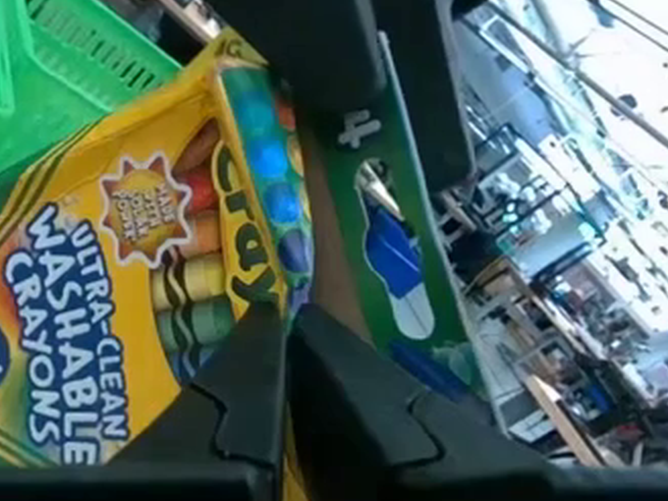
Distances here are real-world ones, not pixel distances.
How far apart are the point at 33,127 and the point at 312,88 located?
150 millimetres

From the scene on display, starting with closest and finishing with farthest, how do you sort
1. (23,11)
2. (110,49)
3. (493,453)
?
1. (493,453)
2. (23,11)
3. (110,49)

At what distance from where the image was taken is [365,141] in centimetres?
11.2

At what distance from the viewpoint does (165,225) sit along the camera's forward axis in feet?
0.370

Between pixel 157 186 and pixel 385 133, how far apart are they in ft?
0.133

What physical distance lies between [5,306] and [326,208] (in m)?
0.066

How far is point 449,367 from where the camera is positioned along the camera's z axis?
112 mm

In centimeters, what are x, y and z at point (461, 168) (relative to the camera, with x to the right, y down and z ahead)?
(2.8, -1.9, 15.7)

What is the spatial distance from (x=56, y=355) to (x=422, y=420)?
78mm

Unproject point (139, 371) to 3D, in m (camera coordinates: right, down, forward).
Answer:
(-0.035, 0.022, 0.115)

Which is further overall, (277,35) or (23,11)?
(23,11)

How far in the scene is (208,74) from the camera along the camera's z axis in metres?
0.108

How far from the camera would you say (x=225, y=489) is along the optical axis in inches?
1.33

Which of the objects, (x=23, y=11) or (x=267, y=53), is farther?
(x=23, y=11)

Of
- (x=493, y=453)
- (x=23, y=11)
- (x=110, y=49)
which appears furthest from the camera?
(x=110, y=49)

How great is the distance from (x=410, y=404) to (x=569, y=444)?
2.624m

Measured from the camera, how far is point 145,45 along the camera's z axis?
0.326 metres

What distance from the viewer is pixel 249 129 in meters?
0.108

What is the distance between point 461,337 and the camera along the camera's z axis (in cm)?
11.2

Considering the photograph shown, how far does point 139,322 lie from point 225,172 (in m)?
0.032

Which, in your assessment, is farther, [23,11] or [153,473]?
[23,11]

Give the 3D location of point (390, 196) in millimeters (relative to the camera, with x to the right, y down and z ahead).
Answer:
(9, -9, 113)

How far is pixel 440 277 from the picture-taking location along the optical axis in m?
0.112
